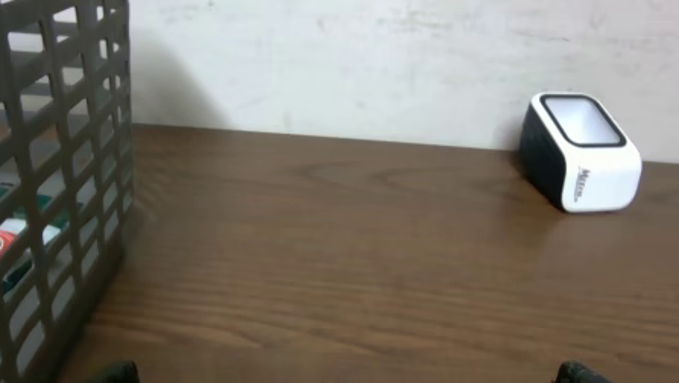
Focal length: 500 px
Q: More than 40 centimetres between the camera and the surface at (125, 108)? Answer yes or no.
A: no
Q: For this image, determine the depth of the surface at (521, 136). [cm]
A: That's 55 centimetres.
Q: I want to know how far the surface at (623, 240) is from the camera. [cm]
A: 45 centimetres or so.
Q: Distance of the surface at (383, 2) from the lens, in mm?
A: Somewhere near 537 millimetres.
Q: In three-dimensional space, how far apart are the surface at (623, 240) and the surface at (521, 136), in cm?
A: Close to 16 centimetres.
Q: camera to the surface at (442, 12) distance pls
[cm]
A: Depth: 54 centimetres.
